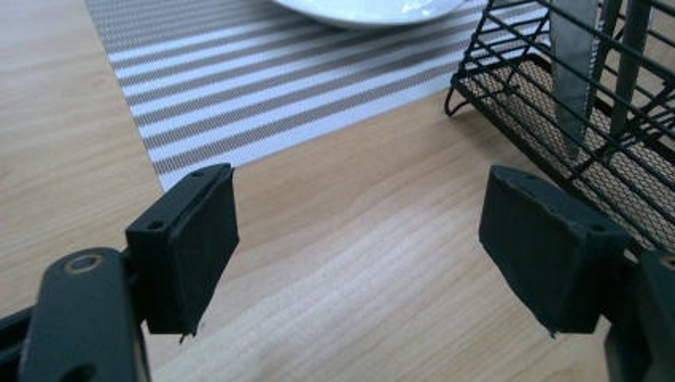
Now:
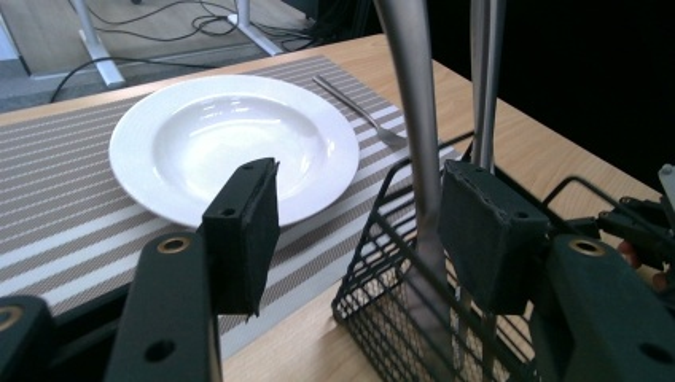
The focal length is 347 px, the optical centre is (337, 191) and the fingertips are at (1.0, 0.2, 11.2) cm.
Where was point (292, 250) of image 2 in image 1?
[401, 64]
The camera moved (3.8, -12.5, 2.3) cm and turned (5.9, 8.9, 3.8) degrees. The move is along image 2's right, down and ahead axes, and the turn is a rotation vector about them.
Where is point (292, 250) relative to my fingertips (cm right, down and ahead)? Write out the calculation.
Match in image 1: (401, 64)
Lens distortion: small
Without the rotation = (401, 64) rotated by (-5.9, -8.9, -3.8) degrees = (338, 103)
Disparity in y = 103 - 250 = -147 px
Pixels from centre = 103 - 191 = -88 px
Depth = (focal length × move down - pixels from centre × move ahead) / disparity = (347 × (-12.5) - (-88) × 2.3) / (-147) = (-4337.5 - (-202.4)) / (-147) = -4135.1 / (-147) = 28.1 cm
Right of the camera = (x - centre x) × depth / focal length = (292 - 337) × 28.1 / 347 = -3.6 cm
Down from the camera = (y - centre y) × depth / focal length = (250 - 191) × 28.1 / 347 = 4.8 cm
From the fingertips = (right, down, depth) - fingertips = (-3.6, 4.8, 28.1) - (1.0, 0.2, 11.2) = (-4.6, 4.6, 16.9) cm
Between the fingers? no
